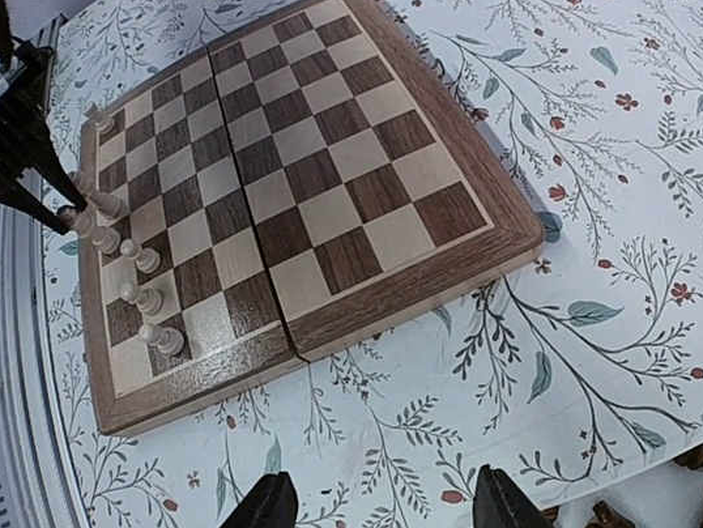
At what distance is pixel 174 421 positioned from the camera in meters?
0.251

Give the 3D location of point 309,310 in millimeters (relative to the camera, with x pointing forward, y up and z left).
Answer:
(229, -24, 22)

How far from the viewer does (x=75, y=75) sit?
450mm

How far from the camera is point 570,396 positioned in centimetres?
20.4

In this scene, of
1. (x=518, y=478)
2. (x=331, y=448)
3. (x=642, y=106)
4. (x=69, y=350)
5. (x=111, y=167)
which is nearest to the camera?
(x=518, y=478)

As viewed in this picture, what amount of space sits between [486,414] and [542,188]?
0.137 meters

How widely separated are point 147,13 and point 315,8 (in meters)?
0.280

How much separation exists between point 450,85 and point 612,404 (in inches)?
9.21

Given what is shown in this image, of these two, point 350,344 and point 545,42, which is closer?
point 350,344

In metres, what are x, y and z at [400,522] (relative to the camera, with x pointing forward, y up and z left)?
(0.202, -0.132, -0.024)

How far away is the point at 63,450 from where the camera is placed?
26.3 cm

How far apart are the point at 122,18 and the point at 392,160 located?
1.567 feet

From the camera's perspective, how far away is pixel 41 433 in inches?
10.76

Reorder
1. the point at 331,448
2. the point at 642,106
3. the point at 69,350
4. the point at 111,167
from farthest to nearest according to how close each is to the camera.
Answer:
the point at 111,167
the point at 69,350
the point at 642,106
the point at 331,448

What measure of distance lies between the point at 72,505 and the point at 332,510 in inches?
7.84

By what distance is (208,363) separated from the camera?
233 mm

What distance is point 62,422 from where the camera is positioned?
0.271 metres

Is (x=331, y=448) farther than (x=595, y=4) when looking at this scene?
No

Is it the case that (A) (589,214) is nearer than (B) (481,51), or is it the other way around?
(A) (589,214)

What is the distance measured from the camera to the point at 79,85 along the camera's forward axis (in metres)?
0.436

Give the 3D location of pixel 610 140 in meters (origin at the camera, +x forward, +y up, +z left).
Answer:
(0.251, 0.082, -0.170)

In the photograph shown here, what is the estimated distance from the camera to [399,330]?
0.789 feet

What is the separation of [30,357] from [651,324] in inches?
17.57
